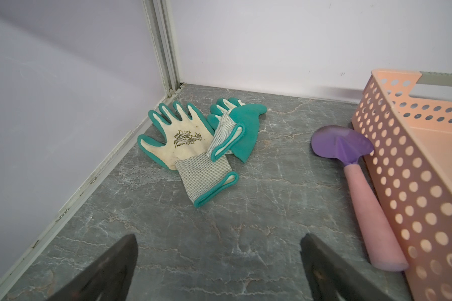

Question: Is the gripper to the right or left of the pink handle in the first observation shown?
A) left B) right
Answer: A

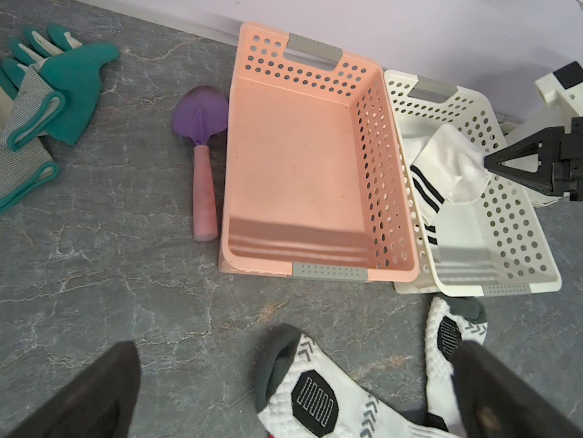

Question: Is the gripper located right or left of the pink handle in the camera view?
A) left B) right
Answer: B

